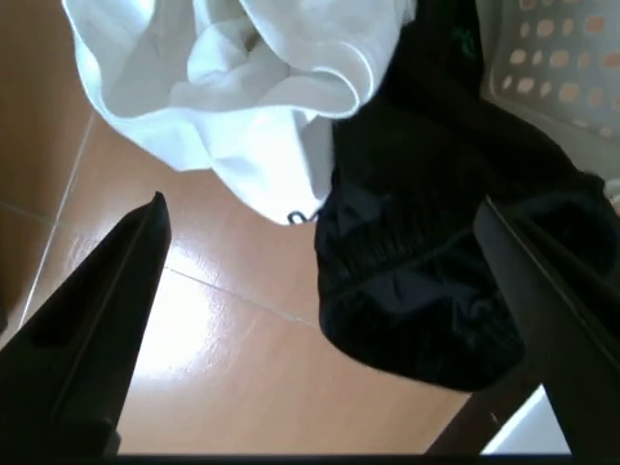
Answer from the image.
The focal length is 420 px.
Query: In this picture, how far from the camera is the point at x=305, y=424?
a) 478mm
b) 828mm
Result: b) 828mm
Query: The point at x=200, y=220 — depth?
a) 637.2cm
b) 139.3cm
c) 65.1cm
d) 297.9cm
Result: c) 65.1cm
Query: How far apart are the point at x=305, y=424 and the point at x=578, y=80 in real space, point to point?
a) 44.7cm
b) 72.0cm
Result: b) 72.0cm
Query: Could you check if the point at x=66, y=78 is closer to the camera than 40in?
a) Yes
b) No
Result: a) Yes
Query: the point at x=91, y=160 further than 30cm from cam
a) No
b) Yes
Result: b) Yes
